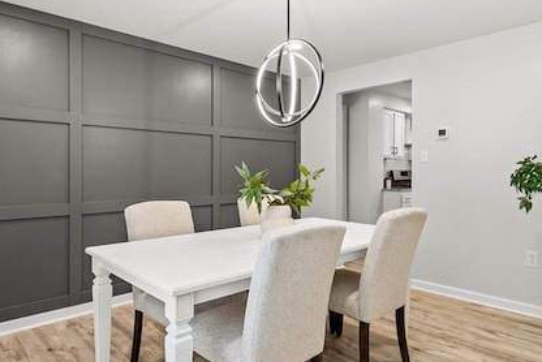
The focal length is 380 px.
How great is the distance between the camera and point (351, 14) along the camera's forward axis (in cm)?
282

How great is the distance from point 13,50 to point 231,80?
1.99 metres

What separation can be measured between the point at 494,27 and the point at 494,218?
5.07 ft

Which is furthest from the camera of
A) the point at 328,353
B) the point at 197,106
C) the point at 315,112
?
the point at 315,112

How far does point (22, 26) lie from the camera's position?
8.70 feet

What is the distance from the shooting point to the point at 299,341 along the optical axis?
5.15 ft

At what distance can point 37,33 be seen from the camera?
2721 millimetres

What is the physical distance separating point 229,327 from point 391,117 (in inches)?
186

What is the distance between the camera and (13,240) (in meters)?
2.65

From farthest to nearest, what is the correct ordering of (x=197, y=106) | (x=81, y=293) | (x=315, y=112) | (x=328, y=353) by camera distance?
1. (x=315, y=112)
2. (x=197, y=106)
3. (x=81, y=293)
4. (x=328, y=353)

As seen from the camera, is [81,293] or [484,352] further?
[81,293]

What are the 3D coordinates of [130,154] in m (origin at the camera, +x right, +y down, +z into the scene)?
(-1.20, -0.23, 3.25)

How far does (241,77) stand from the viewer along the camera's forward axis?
4145 millimetres

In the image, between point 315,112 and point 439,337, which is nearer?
point 439,337

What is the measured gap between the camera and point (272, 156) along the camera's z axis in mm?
4479

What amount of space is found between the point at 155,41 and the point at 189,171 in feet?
4.00

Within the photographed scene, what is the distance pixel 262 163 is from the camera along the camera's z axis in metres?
4.34

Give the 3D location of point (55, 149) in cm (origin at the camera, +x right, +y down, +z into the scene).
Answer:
(-161, -24, 282)

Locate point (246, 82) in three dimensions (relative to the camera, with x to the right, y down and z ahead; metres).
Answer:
(-0.27, -1.09, 4.20)

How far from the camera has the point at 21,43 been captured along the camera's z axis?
8.70 ft

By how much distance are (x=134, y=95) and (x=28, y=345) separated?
200cm

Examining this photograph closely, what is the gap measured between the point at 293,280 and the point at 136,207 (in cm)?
132

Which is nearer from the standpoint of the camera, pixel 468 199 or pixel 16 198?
pixel 16 198
